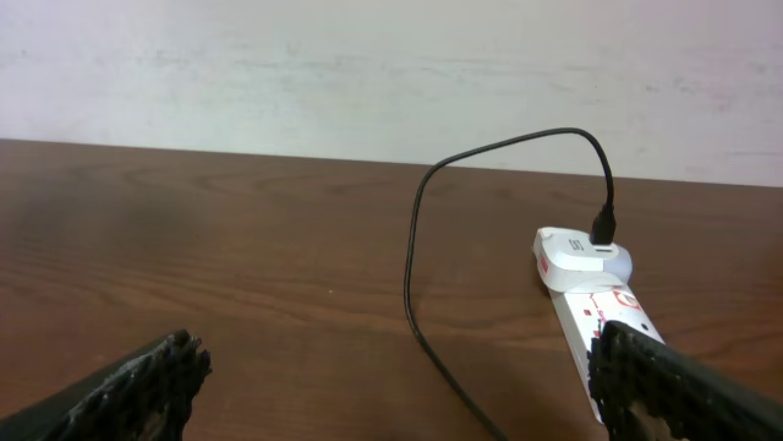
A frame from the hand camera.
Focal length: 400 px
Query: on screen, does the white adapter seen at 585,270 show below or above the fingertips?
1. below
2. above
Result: 2
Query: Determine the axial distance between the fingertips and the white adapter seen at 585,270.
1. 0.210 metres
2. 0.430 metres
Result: 1
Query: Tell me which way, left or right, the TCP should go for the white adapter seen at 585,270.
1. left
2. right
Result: 2
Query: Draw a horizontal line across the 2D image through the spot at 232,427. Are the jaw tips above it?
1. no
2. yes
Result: 2
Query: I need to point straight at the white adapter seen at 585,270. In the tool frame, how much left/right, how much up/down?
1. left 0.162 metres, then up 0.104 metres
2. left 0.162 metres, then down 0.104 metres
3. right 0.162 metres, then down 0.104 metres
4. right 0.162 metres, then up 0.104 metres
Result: 3
